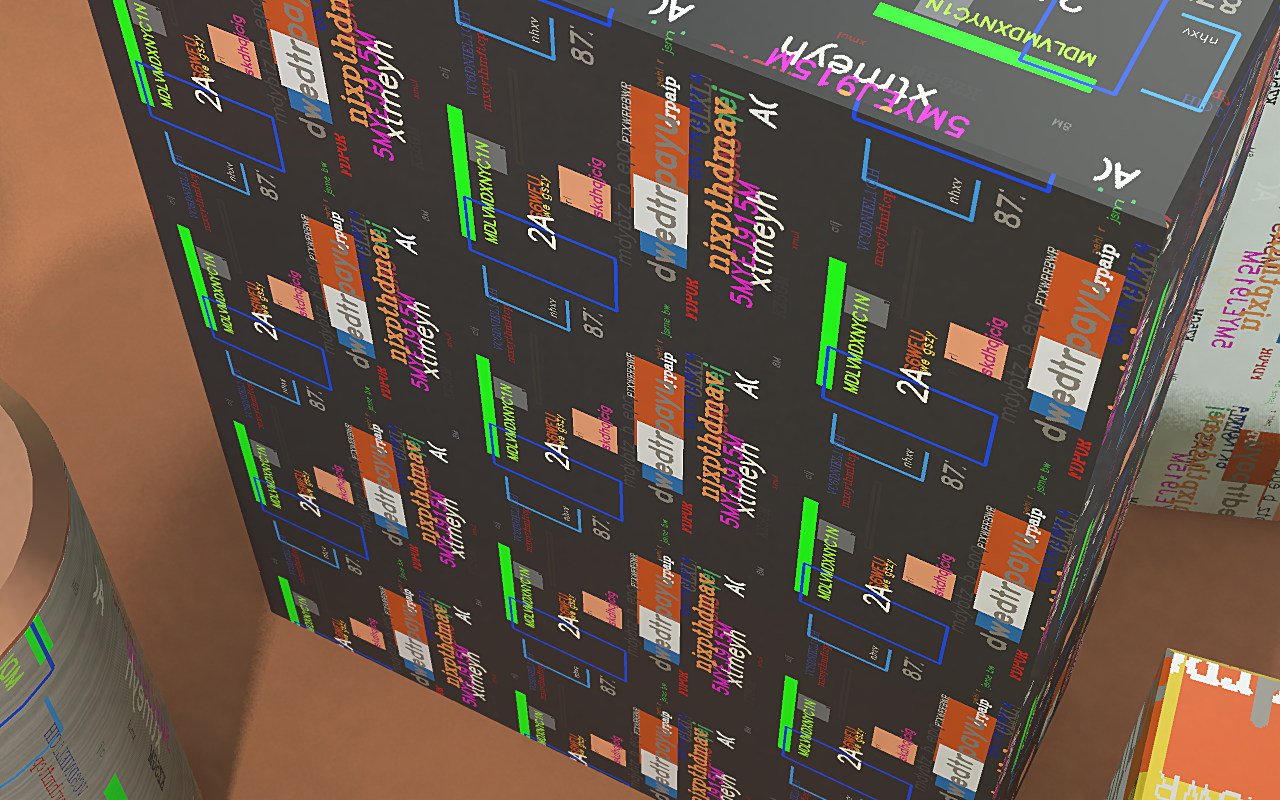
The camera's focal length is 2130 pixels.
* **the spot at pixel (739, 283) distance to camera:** 0.262 meters.
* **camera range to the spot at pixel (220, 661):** 0.417 meters.
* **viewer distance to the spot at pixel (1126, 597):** 0.424 meters.
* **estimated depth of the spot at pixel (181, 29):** 0.280 meters.
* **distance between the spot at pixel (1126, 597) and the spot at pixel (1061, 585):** 0.146 meters.
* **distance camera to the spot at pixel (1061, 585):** 0.284 meters.
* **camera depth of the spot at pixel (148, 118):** 0.301 meters.
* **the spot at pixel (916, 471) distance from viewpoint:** 0.274 meters.
